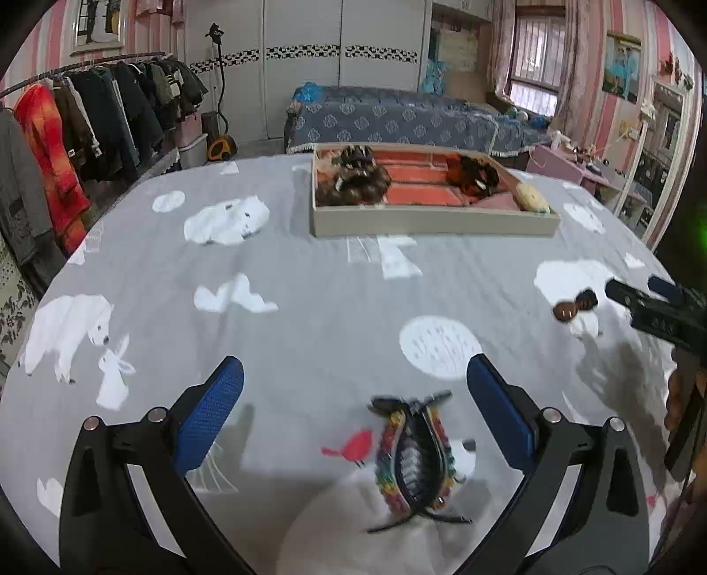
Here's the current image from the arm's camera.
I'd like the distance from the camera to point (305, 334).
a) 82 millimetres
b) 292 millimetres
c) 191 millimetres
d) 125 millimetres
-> c
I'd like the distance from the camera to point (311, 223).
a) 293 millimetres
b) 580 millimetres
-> a
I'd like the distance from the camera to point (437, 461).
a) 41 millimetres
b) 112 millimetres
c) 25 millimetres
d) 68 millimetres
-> b
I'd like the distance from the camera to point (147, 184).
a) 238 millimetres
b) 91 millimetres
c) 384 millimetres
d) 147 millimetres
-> c
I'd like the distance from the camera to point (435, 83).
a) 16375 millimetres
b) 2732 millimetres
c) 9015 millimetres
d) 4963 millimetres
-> b
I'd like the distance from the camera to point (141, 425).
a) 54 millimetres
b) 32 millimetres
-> a
